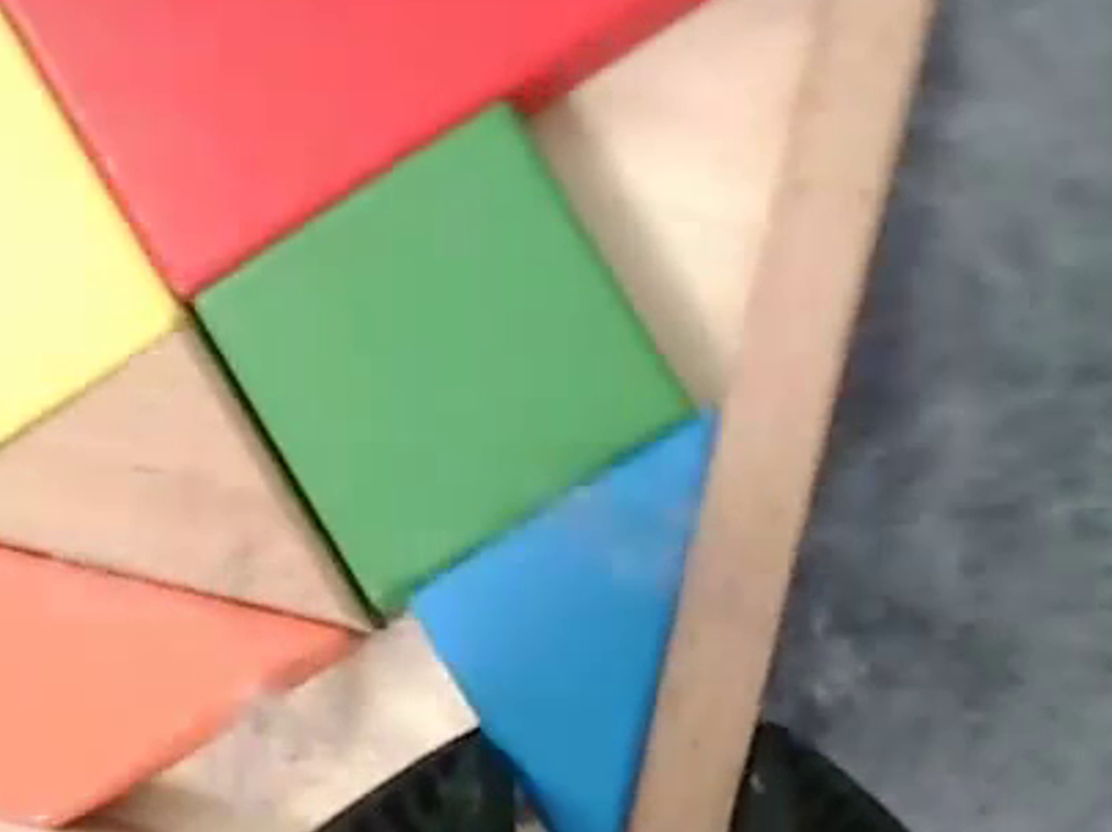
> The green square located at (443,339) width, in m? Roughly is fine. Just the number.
0.04
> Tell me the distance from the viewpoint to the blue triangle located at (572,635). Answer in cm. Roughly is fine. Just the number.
14
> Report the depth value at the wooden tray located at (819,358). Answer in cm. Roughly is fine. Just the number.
13
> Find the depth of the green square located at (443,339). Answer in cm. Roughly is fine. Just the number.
14
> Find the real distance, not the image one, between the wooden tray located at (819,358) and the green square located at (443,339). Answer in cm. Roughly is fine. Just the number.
4
